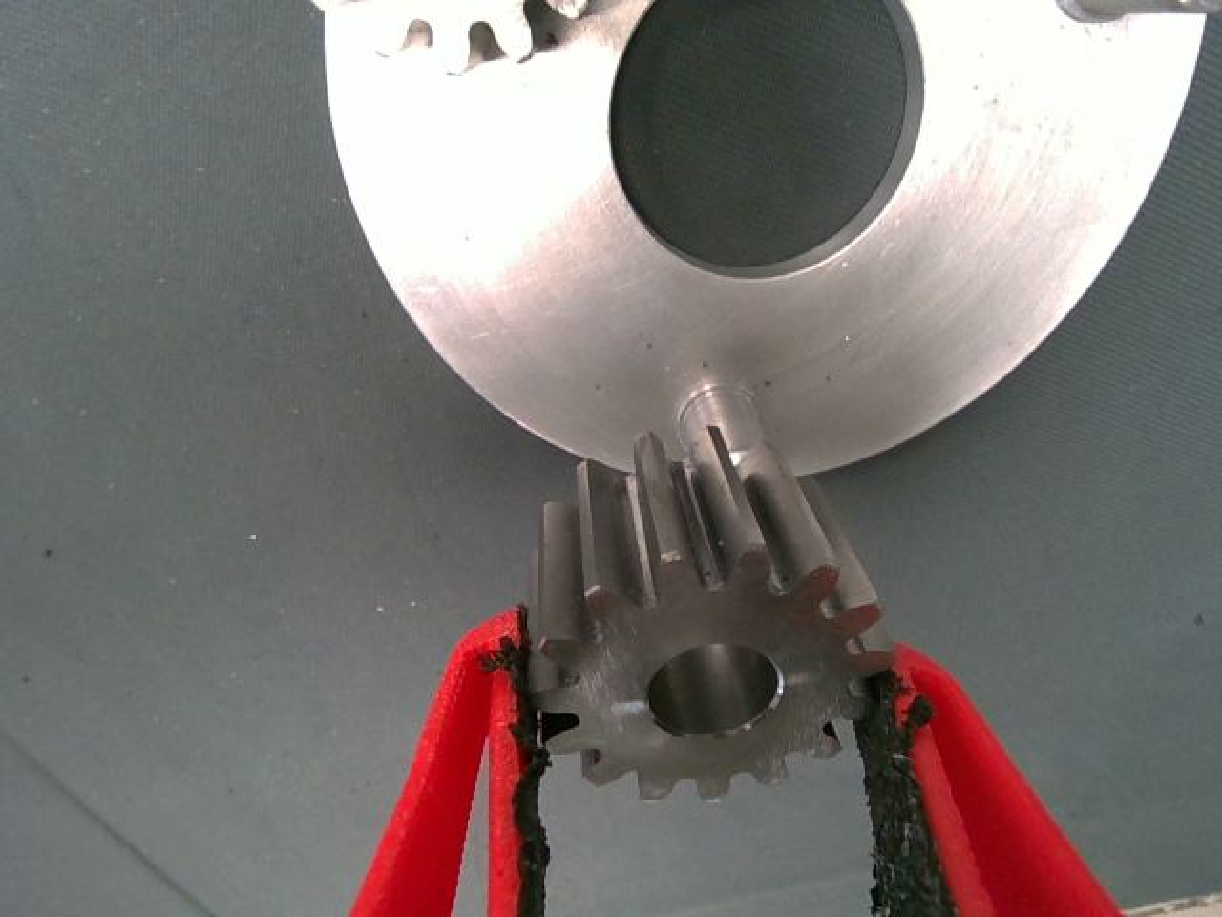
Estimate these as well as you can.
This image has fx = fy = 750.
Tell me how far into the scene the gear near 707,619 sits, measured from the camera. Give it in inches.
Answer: about 3.0 inches
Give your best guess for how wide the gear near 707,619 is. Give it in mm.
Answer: about 38 millimetres
